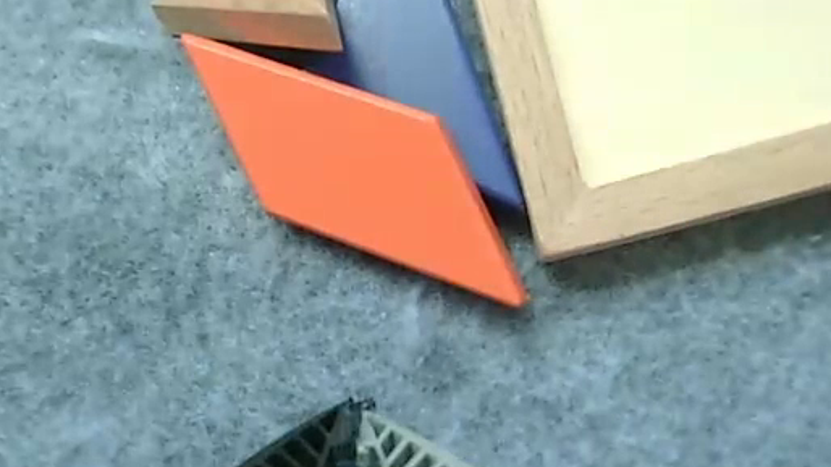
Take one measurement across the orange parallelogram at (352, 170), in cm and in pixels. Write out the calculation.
Actual size ≈ 2.4 cm
Edge pixels: (328, 237), (380, 98)
Size in the image = √((380 - 328)² + (237 - 98)²) = 148 px
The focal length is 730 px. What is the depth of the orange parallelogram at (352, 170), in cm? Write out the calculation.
Distance = focal length × actual size / size in the image = 730 × 2.4 / 148 = 11.8 cm
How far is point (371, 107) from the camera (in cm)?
11.6
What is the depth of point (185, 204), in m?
0.138
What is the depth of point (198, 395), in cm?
13.6
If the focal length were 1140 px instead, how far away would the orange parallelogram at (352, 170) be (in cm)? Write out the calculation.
Distance = focal length × actual size / size in the image = 1140 × 2.4 / 148 = 18.5 cm
